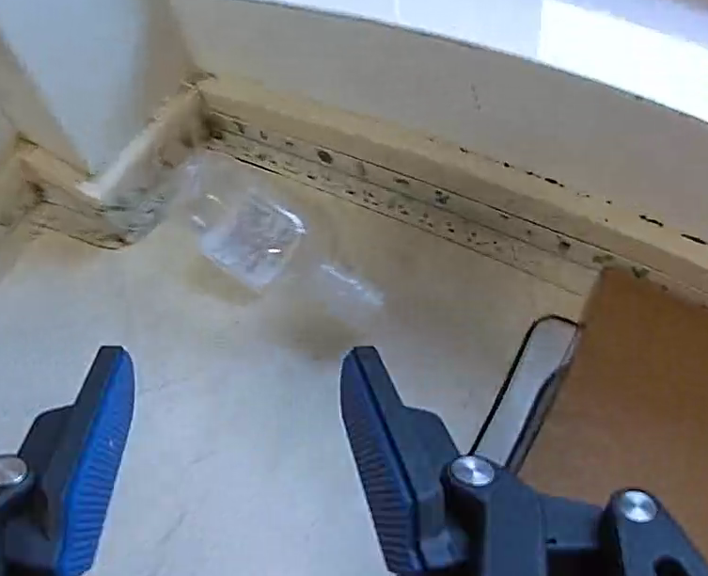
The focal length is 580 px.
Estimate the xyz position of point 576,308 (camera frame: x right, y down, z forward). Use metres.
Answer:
(0.121, 0.014, 0.296)

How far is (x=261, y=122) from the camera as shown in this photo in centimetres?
35.2

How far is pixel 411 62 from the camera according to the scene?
0.268m

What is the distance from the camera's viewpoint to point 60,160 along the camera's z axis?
336 millimetres

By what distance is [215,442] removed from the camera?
28.1cm

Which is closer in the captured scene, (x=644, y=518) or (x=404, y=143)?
(x=644, y=518)

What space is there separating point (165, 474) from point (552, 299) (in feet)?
0.726

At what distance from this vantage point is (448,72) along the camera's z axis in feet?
0.863

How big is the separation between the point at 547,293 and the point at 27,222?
345 millimetres

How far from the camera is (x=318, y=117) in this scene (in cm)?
32.8

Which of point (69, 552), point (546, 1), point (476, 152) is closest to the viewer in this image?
point (69, 552)

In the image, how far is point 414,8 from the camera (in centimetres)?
25.8

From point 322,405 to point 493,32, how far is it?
0.197 meters

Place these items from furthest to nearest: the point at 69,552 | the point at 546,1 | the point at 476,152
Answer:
the point at 476,152
the point at 546,1
the point at 69,552

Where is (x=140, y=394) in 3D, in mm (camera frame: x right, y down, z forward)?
(-114, 61, 297)

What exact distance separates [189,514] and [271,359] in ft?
0.302

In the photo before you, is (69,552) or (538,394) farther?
(538,394)

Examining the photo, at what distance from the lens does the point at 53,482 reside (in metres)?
0.074

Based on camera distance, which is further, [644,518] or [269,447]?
[269,447]

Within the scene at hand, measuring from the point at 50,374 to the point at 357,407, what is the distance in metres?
0.267

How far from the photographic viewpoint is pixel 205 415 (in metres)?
0.289

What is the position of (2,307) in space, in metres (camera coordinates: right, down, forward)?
(-0.229, 0.019, 0.330)

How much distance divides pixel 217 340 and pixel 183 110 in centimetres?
15.4
